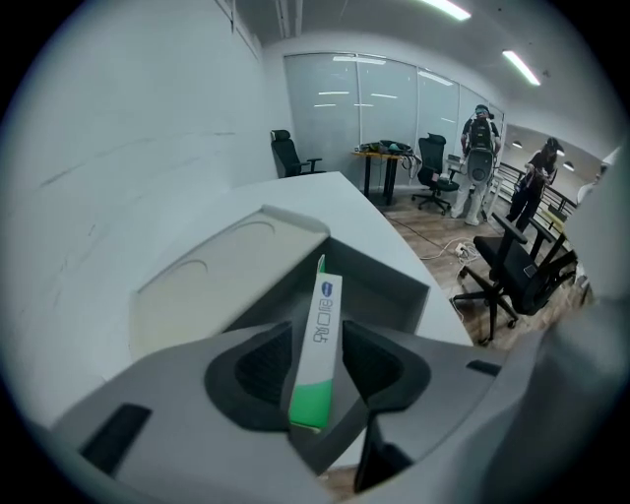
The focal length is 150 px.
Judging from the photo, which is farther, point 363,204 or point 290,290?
point 363,204

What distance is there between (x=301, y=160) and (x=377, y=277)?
2545 millimetres

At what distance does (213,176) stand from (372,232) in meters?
0.697

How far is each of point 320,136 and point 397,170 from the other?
148.4cm

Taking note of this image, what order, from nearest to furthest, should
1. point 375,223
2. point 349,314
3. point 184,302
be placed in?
point 184,302 → point 349,314 → point 375,223

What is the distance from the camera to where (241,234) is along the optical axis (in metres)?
0.182

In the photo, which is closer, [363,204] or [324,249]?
[324,249]

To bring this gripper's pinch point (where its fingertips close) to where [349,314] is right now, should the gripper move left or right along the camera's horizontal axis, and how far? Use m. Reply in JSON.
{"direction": "right", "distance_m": 0.032}

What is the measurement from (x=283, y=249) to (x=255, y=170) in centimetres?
123.6

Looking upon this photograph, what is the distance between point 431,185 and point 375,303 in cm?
243.1

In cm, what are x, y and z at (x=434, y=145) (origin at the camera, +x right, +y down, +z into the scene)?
(171.0, -153.3, 150.7)

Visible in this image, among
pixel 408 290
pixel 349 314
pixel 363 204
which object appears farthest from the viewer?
pixel 363 204

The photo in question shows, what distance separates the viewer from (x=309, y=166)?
2.235 m

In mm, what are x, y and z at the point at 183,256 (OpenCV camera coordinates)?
(-174, 6, 158)

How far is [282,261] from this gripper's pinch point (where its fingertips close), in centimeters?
6.8

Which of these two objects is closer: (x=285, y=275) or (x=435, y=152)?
(x=285, y=275)

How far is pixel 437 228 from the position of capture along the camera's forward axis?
4.919 feet

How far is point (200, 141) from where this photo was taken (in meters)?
0.432

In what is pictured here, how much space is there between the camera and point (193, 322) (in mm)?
95

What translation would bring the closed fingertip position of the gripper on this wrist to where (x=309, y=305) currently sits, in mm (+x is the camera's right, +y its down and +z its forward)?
(-15, 11, 59)

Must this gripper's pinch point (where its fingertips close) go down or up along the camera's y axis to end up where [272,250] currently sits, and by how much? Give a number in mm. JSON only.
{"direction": "up", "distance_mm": 55}

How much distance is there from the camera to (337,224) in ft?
1.039

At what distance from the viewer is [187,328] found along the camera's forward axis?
9.0 centimetres

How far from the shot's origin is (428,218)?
1.704 m

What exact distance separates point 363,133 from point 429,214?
5.324 feet

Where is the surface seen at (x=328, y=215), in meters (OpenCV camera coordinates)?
(0.031, -0.090, 0.355)

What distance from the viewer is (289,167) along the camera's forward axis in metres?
1.796
